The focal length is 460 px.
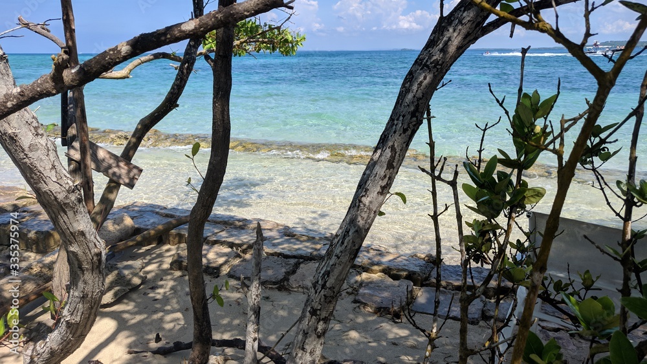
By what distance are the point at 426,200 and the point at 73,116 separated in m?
4.65

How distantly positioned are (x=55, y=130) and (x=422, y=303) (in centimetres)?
1172

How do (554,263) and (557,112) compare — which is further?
(557,112)

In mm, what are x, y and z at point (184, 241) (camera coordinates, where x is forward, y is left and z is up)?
(3967, 1195, -510)

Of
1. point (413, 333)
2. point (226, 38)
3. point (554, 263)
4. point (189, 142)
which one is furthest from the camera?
point (189, 142)

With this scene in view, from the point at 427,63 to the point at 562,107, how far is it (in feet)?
55.2

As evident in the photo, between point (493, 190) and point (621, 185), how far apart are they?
1.35ft

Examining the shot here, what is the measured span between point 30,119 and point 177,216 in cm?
308

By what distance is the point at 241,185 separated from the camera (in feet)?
23.6

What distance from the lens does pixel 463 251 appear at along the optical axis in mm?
1263

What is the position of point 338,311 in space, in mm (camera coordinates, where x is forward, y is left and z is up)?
(2990, -94, -840)

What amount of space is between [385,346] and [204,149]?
8571 mm

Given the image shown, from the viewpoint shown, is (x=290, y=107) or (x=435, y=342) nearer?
(x=435, y=342)

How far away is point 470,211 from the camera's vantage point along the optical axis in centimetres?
579

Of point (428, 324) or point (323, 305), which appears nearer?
point (323, 305)

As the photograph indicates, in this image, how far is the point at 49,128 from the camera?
236cm

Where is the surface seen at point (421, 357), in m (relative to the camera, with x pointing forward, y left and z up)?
(2.53, -0.54, -0.96)

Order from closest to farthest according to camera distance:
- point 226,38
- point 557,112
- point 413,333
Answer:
1. point 226,38
2. point 413,333
3. point 557,112

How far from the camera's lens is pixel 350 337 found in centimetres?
272

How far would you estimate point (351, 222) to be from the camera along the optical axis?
1.22m

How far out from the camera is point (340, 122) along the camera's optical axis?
13.9 m

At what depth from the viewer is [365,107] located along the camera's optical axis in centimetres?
1714

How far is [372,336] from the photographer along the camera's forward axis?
2.73 metres
